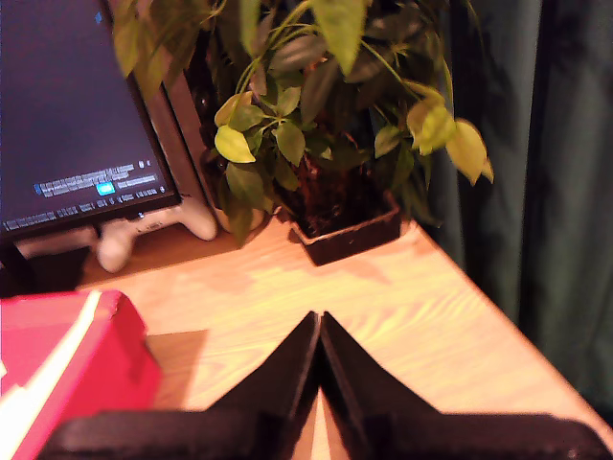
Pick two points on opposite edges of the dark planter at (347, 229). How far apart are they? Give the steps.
Physical size ≈ 11.8 cm
Edge pixels: (303, 244), (399, 214)
Apparent size = √((399 − 303)² + (244 − 214)²) = 101 px
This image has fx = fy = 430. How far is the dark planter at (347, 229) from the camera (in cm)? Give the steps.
Depth = focal length × physical size / apparent size = 430 × 11.8 / 101 = 50.2 cm
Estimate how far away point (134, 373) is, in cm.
36.9
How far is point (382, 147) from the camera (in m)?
0.439
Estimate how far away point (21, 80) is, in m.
0.399
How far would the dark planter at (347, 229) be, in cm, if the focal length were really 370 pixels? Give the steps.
Depth = focal length × physical size / apparent size = 370 × 11.8 / 101 = 43.2 cm
